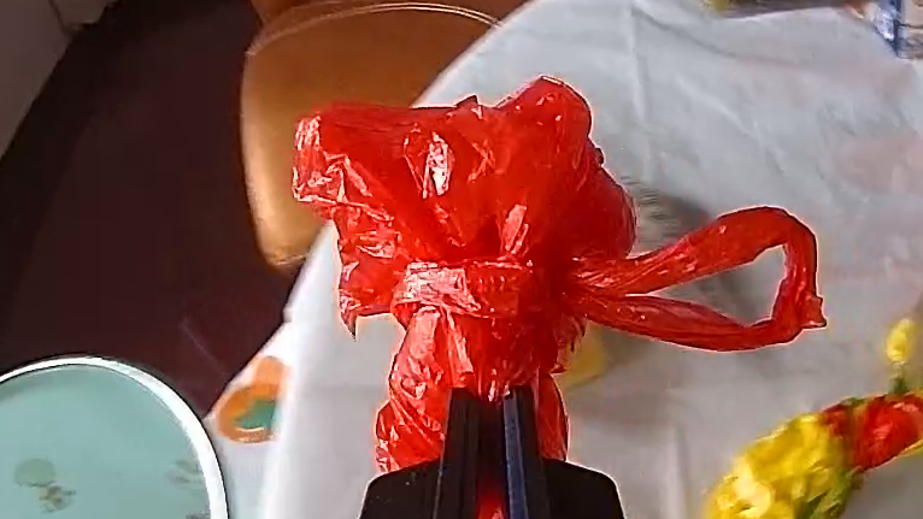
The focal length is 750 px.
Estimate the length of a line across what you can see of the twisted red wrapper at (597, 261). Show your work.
Physical size: about 8.6 cm
Edge pixels: (338, 296), (811, 233)
Size in pixels = sqrt((811 - 338)^2 + (296 - 233)^2) = 477 px
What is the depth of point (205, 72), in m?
1.96
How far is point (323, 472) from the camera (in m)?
0.21
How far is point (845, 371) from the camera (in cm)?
21.3
